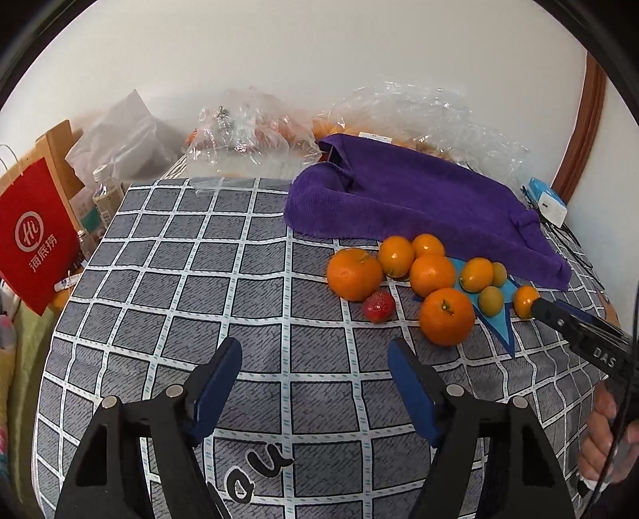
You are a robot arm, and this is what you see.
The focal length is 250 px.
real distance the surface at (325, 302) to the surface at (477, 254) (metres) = 0.169
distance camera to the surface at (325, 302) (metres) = 0.175
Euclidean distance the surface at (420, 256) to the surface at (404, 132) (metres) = 0.338
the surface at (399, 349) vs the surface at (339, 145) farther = surface at (339, 145)
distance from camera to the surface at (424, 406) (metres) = 0.066
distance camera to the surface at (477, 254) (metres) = 0.213
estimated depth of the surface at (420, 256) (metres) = 0.181
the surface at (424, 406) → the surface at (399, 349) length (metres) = 0.031
